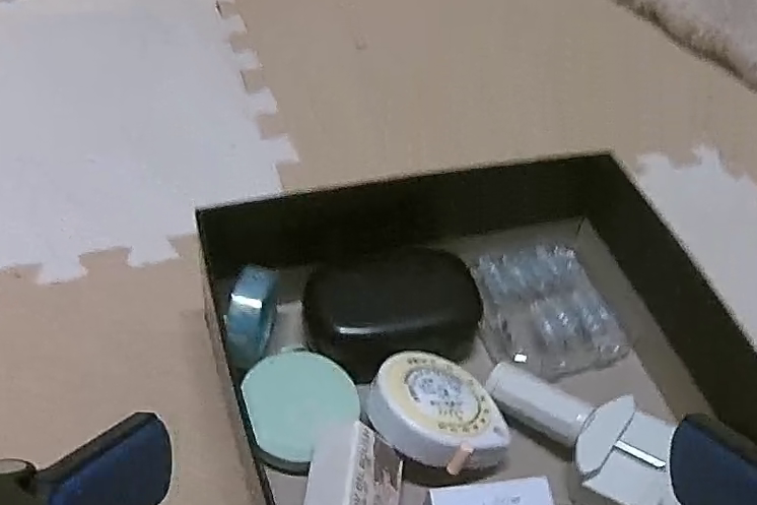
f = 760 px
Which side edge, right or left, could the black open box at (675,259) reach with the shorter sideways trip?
right
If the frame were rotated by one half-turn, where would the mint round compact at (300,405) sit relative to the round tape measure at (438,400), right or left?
right
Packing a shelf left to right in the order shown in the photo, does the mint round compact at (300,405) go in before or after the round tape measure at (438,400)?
before
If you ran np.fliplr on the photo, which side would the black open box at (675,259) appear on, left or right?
left
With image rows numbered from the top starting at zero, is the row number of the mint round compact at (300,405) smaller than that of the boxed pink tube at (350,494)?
yes
